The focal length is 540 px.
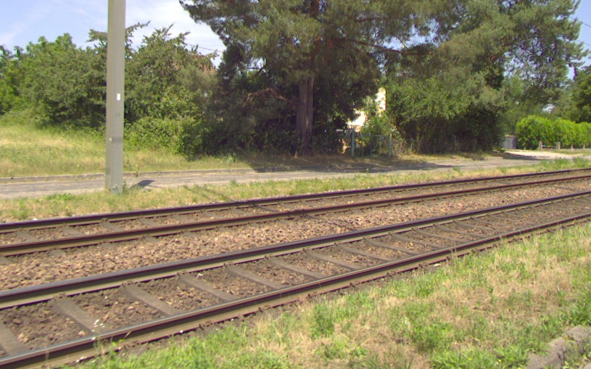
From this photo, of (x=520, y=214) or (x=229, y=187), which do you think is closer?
(x=520, y=214)

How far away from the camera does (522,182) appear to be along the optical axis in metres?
18.0

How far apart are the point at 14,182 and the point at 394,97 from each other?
24.9 metres

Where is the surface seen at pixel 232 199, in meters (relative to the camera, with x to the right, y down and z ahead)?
(-1.47, 0.34, 12.45)

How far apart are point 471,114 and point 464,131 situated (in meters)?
1.80

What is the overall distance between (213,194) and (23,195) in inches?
171

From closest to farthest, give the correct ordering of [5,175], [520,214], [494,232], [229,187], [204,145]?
[494,232]
[520,214]
[229,187]
[5,175]
[204,145]

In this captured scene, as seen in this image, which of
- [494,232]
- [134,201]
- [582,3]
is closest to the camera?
[494,232]

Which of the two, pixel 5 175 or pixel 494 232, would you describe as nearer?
pixel 494 232

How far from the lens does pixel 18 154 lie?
18.3m

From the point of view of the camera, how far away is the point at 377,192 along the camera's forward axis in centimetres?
1496

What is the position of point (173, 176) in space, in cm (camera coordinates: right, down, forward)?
(-417, -25, 1804)

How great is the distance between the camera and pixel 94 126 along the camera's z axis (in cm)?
3669

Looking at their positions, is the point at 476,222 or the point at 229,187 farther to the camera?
the point at 229,187

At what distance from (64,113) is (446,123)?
93.0 feet

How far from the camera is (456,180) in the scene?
59.5 ft

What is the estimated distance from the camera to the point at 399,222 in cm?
976

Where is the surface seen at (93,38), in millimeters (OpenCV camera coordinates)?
(-13249, -9188, 33571)

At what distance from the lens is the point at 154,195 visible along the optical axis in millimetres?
11703

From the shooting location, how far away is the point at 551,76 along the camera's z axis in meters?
34.3

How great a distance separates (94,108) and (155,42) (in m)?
7.11

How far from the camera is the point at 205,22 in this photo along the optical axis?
21070 millimetres

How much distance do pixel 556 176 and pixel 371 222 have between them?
15309 millimetres
